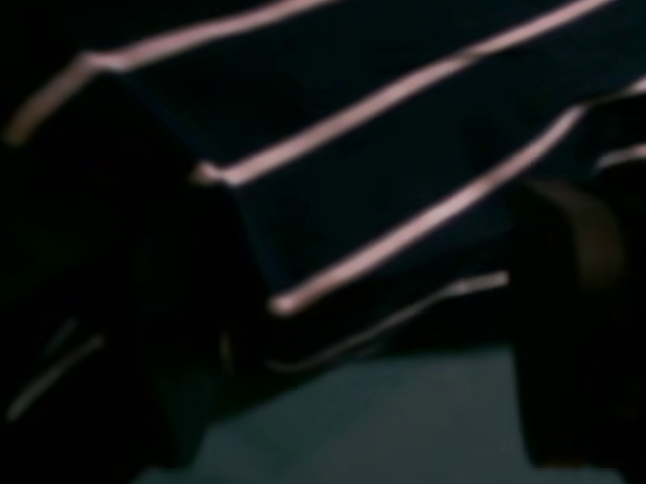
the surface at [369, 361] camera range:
0.18 meters.
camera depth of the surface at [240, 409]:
0.18 meters.
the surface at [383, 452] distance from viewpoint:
0.18 meters.
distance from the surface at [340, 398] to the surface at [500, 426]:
0.05 meters.
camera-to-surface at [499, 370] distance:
0.19 meters.
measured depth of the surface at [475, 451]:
0.19 meters.
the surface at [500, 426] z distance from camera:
0.19 meters.
